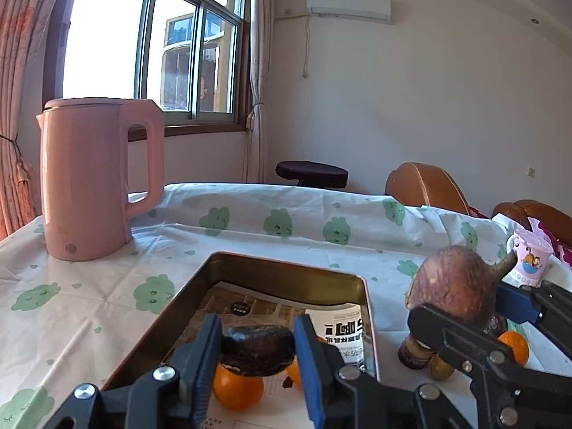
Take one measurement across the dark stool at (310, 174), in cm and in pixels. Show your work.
Actual size ≈ 57.8 cm
Edge pixels: (275, 170), (347, 179)
Size in pixels = sqrt((347 - 275)^2 + (179 - 170)^2) = 73 px
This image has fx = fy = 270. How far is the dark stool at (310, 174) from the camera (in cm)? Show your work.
Depth = focal length * actual size / size in pixels = 270 * 57.8 / 73 = 213.8 cm
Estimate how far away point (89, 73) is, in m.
0.858
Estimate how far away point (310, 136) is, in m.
2.359
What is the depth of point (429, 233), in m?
0.402
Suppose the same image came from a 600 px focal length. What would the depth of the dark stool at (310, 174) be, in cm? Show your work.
Depth = focal length * actual size / size in pixels = 600 * 57.8 / 73 = 475.1 cm
